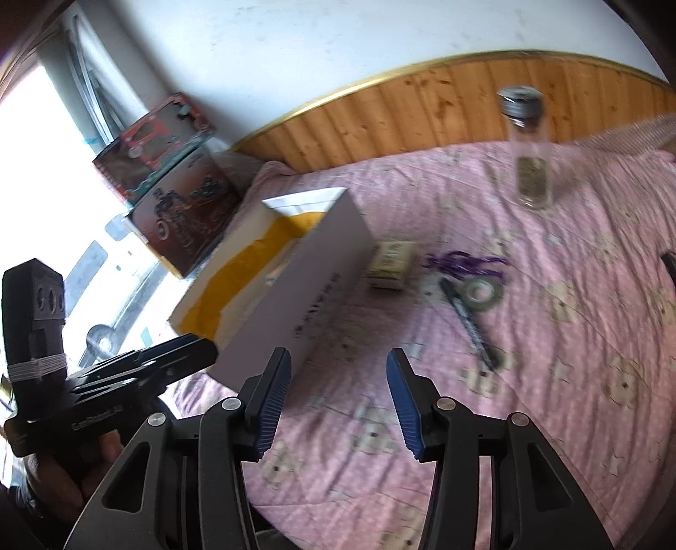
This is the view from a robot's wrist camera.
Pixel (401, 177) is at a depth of 54.2 cm.
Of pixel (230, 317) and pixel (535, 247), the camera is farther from pixel (230, 317).
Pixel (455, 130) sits 50.0 cm from the camera.
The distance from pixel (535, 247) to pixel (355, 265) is 26.6 cm.
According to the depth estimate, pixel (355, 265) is 38.5 cm from the camera.
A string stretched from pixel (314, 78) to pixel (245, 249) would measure 51.5 cm.
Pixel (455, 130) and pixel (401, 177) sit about 19.5 cm from each other.
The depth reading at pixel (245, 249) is 47.9 cm.
